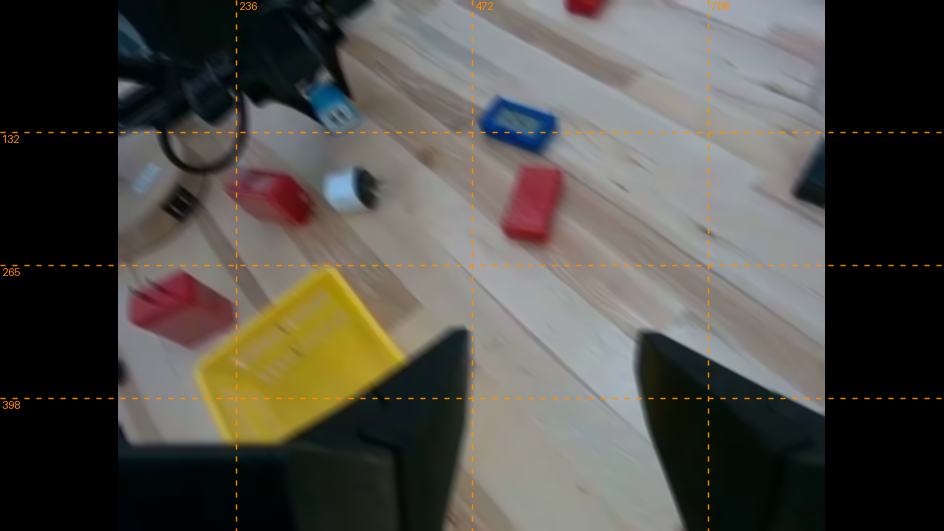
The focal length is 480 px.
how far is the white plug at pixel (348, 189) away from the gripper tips The gap between the jaw tips and the white plug at pixel (348, 189) is about 34.6cm.
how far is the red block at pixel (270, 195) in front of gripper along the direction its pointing The axial distance from the jaws to the red block at pixel (270, 195) is 30.2cm.
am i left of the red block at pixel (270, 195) no
